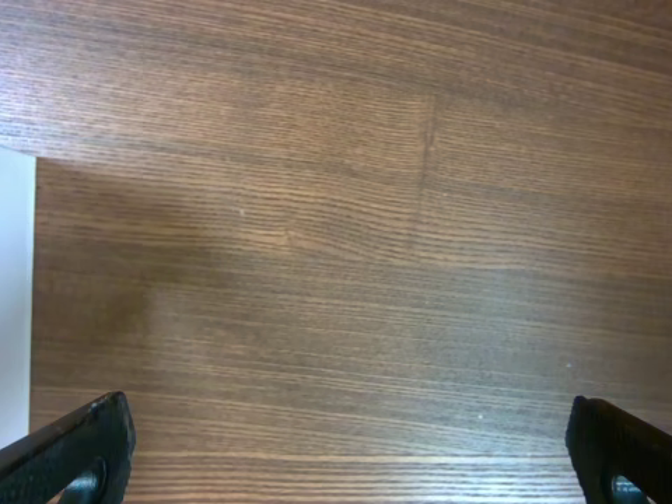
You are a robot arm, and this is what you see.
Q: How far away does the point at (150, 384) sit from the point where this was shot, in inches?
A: 10.3 inches
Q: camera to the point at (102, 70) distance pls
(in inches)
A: 9.9 inches
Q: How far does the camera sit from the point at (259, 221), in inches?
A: 10.4 inches
